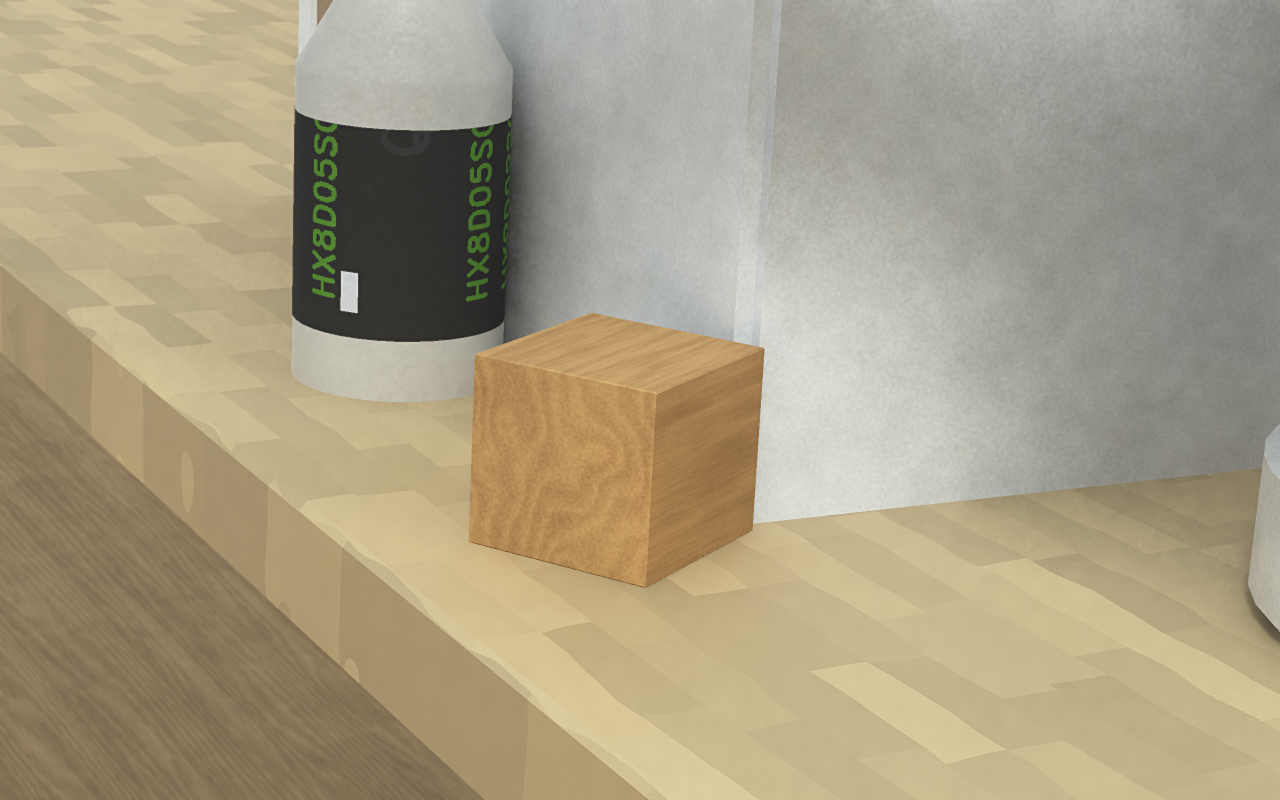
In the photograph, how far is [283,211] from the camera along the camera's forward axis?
807 millimetres

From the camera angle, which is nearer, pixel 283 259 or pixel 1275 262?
pixel 1275 262

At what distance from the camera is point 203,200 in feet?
2.68

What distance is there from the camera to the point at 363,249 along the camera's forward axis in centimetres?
60.3

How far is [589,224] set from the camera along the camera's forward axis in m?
0.59

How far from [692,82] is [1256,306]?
0.474ft

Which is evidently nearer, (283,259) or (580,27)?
(580,27)

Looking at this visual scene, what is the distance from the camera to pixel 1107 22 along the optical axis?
54.4cm

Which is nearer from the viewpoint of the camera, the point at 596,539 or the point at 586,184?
the point at 596,539

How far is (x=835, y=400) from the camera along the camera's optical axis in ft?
1.78

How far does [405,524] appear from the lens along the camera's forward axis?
1.737 ft

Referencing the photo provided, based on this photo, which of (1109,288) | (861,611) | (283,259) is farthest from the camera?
(283,259)

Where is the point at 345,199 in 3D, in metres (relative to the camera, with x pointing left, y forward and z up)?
(0.069, 0.602, 0.047)

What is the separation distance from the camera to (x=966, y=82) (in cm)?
53.3

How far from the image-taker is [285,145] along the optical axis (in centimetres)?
91.0

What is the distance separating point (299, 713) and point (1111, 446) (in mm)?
1622

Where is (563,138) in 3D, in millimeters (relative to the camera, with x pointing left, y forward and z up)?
(18, 602, 62)

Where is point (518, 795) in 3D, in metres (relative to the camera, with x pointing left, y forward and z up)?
(0.022, 0.457, -0.071)

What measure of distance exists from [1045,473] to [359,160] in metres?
0.17

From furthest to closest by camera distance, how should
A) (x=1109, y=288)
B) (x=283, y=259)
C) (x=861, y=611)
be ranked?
(x=283, y=259) → (x=1109, y=288) → (x=861, y=611)

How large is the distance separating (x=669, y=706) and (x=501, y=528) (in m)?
0.08

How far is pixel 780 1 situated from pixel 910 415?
0.10 meters

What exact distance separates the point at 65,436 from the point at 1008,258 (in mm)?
2378
